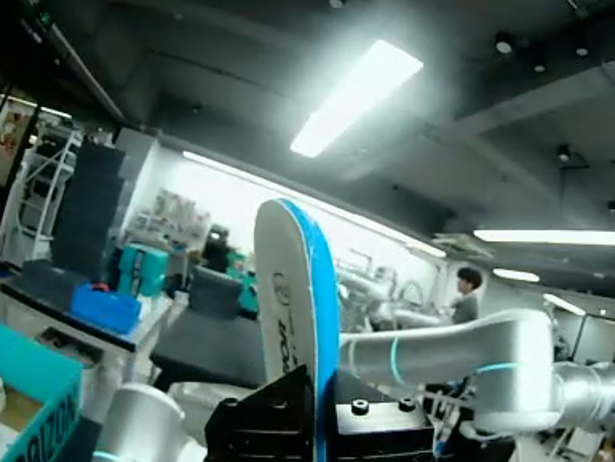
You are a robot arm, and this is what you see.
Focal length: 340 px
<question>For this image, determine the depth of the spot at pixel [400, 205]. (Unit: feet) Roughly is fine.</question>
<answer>15</answer>
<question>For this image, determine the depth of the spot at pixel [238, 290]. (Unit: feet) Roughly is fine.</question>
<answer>8</answer>
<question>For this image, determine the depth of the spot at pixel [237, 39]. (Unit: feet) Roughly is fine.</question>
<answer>9</answer>
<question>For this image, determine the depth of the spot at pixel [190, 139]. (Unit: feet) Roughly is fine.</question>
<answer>14</answer>
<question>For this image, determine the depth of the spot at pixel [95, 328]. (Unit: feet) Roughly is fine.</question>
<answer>4</answer>
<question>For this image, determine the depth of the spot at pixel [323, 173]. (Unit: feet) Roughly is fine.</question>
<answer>15</answer>
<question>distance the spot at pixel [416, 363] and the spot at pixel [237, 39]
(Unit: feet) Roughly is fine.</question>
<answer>10</answer>
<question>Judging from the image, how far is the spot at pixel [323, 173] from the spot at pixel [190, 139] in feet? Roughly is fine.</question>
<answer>6</answer>
